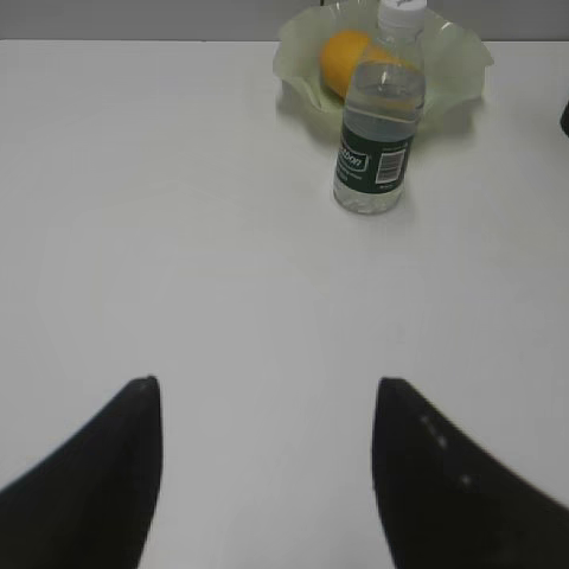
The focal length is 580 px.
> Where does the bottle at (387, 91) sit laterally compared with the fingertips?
0.090 meters right
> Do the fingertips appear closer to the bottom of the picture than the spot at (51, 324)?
yes
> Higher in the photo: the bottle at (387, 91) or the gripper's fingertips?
the bottle at (387, 91)
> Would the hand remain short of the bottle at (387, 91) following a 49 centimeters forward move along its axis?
no
